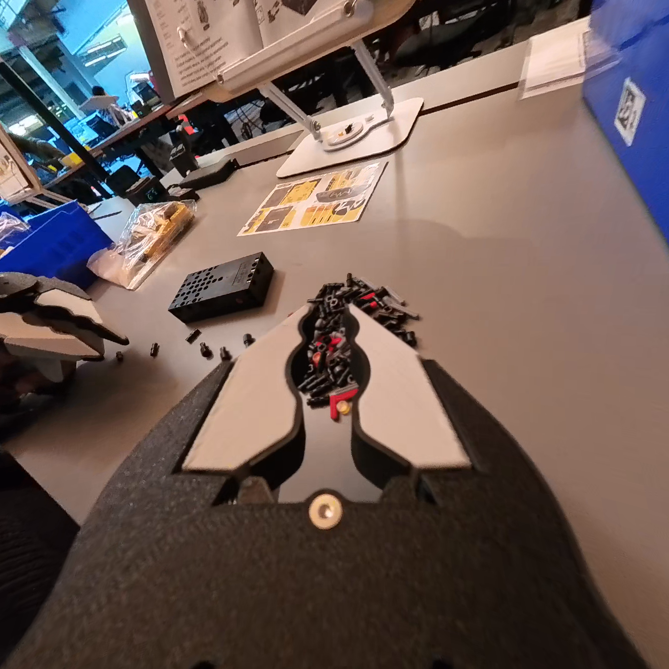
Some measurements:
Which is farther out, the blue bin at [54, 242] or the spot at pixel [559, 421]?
The blue bin at [54, 242].
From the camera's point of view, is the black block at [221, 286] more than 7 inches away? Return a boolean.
True
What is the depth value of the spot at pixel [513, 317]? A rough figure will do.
7 inches.
